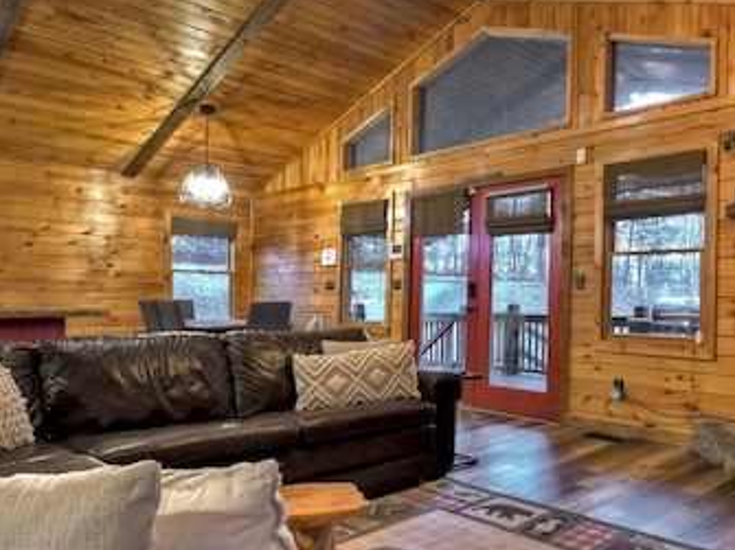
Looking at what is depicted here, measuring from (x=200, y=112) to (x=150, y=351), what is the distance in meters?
4.18

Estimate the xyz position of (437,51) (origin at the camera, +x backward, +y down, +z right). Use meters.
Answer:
(-6.47, -2.19, 0.71)

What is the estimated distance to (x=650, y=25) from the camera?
4.63 m

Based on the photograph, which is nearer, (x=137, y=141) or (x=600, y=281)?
(x=600, y=281)

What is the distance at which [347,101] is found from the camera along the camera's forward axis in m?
7.43

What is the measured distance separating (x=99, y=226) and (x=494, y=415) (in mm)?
4953

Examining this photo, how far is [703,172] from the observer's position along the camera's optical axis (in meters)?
4.27

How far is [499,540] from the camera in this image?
9.24 ft

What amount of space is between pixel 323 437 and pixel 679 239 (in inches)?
113

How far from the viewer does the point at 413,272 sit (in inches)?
263

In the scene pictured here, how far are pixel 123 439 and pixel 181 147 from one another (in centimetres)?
532

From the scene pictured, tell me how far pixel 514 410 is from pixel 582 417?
712 mm

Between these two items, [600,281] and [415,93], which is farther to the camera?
[415,93]

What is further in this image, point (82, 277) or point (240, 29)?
point (82, 277)

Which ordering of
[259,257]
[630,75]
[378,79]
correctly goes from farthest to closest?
[259,257], [378,79], [630,75]

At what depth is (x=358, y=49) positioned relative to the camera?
21.4ft

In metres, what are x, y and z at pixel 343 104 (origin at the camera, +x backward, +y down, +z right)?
(-7.46, -1.88, -0.22)

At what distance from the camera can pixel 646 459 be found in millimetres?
4063

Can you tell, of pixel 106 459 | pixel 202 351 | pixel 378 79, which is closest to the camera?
pixel 106 459

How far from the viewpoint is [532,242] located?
5549 millimetres

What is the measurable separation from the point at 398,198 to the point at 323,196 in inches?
51.4

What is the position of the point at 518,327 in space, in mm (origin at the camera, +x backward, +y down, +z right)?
(-5644, 459, 1333)

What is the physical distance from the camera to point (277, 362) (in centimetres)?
384
